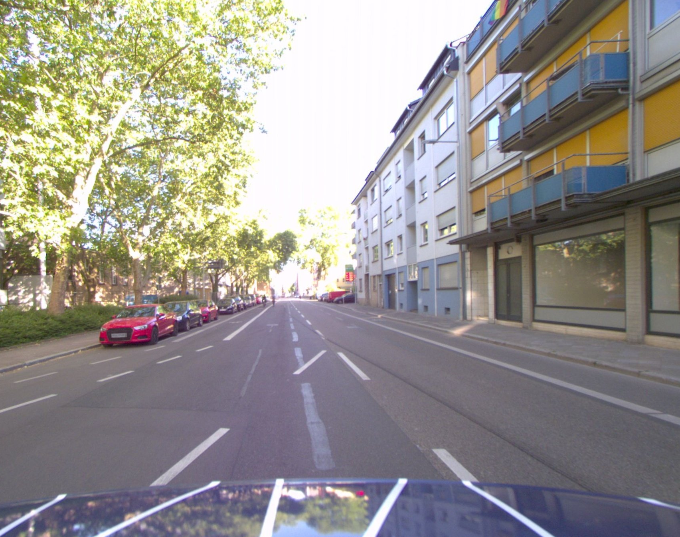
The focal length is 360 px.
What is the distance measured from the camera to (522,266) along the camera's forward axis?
14.9 metres

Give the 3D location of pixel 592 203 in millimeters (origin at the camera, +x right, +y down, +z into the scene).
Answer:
(6108, -1547, 10404)

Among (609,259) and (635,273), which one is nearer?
(635,273)

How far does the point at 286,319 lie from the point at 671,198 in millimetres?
18050

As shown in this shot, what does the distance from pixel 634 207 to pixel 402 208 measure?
18.8m

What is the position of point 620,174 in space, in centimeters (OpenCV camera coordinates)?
(676, -225, 1054)

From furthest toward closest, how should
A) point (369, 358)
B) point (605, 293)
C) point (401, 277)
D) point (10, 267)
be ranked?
point (10, 267) → point (401, 277) → point (605, 293) → point (369, 358)

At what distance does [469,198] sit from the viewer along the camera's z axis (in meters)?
18.5

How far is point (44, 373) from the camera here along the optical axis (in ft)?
25.1

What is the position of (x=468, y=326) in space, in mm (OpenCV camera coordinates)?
(5391, 2602, 16901)

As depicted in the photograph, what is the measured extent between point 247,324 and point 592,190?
1539cm

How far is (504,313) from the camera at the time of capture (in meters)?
15.9

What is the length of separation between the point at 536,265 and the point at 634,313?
395cm

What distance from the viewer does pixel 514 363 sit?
9.21 metres

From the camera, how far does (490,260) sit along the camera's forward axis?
16.6 m

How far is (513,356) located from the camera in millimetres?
10302

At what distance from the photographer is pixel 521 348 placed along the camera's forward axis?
36.1ft

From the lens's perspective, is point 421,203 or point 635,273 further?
point 421,203

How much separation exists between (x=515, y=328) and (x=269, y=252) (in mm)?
49667

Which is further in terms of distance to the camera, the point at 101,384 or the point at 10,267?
the point at 10,267

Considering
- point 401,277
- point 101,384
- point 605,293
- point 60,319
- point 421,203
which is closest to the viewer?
point 101,384

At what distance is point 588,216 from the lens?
11.8 metres

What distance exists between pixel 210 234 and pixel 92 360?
3045 cm
